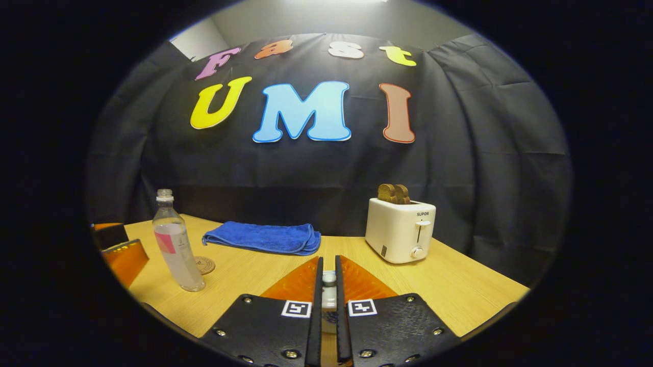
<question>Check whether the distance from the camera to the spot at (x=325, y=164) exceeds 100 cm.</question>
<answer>No</answer>
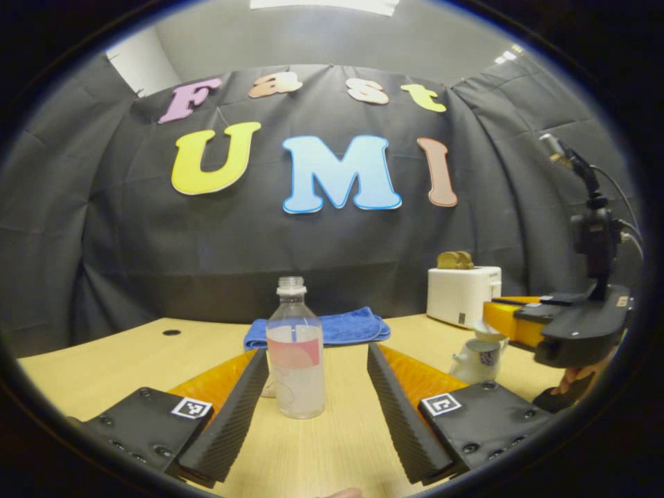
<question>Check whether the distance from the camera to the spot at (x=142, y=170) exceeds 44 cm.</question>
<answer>Yes</answer>
